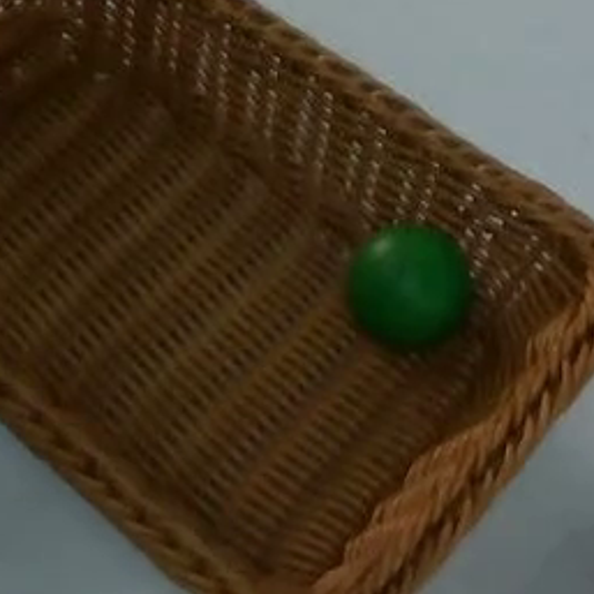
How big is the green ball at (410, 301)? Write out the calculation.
Physical size: about 4.3 cm
Edges: (410, 227), (410, 347)
Size in the image = 347 - 227 = 120 px
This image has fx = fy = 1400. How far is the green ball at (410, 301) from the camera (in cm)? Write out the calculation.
Distance from the camera = focal length * physical size / size in the image = 1400 * 4.3 / 120 = 50.2 cm
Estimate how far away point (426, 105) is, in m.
0.608
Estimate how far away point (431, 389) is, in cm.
52.3
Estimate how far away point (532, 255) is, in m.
0.503
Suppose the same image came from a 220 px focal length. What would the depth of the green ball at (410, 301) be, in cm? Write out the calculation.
Distance from the camera = focal length * physical size / size in the image = 220 * 4.3 / 120 = 7.9 cm
